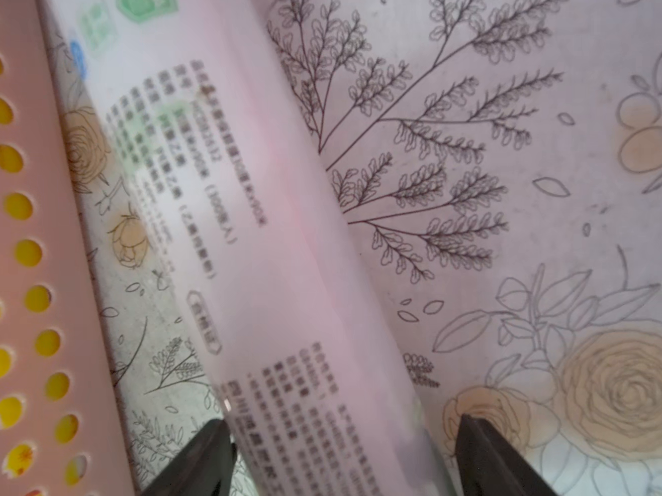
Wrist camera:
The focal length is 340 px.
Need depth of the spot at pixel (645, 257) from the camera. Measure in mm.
92

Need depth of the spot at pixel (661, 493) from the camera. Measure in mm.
97

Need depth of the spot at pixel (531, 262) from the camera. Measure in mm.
100

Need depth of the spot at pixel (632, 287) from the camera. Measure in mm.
94

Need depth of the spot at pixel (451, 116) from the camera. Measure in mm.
101

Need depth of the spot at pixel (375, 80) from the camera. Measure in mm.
106

